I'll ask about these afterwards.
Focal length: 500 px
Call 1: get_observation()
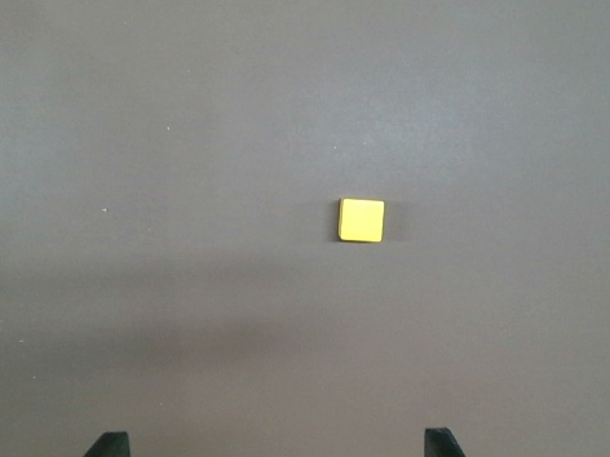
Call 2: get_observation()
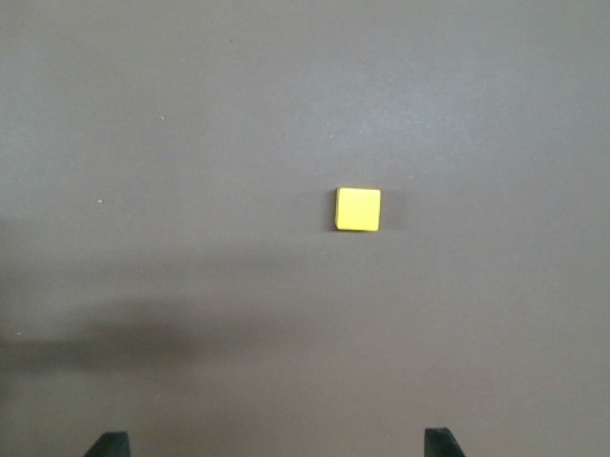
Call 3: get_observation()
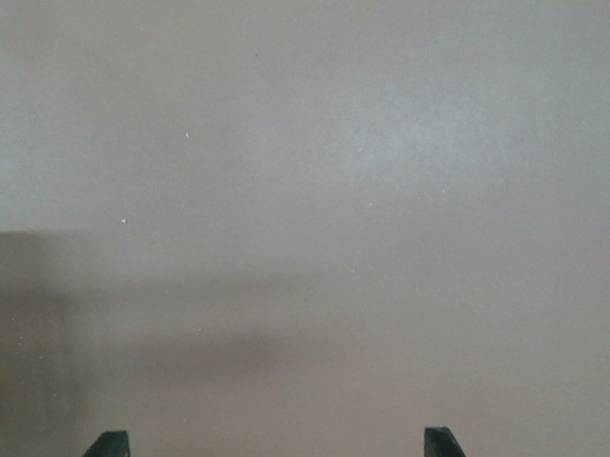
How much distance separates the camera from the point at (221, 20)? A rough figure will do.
roughly 62 centimeters
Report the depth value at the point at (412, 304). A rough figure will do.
roughly 63 centimeters
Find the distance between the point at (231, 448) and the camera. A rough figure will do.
roughly 66 centimeters
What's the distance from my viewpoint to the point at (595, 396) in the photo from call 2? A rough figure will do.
roughly 67 centimeters
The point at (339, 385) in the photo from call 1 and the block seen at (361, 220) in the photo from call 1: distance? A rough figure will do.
roughly 23 centimeters
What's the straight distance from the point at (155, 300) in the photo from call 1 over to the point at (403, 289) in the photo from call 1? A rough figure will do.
roughly 33 centimeters
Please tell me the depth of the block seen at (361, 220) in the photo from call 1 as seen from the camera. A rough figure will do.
roughly 62 centimeters
